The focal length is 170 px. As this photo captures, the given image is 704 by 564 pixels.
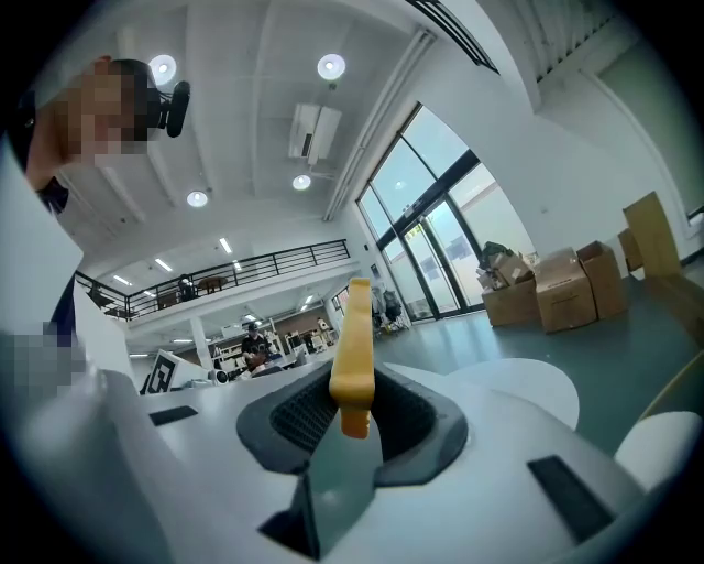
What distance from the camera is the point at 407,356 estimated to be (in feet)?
8.477

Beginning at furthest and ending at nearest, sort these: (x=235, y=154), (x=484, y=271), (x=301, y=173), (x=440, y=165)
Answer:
(x=301, y=173), (x=235, y=154), (x=440, y=165), (x=484, y=271)

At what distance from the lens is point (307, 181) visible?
4.193 meters

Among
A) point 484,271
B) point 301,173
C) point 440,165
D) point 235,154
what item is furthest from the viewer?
point 301,173

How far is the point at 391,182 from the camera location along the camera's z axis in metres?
3.950

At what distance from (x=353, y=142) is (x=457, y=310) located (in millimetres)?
4945

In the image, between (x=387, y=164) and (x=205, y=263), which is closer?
(x=387, y=164)

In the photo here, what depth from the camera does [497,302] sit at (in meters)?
1.850

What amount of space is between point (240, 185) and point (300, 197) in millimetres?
2183

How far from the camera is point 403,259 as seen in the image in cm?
432.0

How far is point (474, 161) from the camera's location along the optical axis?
210.5 centimetres

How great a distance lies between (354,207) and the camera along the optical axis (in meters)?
5.128

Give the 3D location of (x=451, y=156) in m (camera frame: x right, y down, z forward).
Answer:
(1.857, -2.341, 2.438)

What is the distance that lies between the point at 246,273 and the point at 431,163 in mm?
5596

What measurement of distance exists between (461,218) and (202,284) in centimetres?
670.0

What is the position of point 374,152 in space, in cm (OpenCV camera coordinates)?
(54.2, -326.3, 360.0)

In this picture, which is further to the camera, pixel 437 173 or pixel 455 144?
pixel 437 173

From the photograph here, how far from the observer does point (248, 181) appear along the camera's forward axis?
4.338 metres

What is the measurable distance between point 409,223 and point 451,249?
3.961 feet

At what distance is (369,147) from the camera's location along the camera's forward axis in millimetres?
3629

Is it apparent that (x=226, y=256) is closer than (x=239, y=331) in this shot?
No

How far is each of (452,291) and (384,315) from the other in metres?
1.804

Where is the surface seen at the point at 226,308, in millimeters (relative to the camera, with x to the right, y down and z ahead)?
(-3440, 761, 3826)
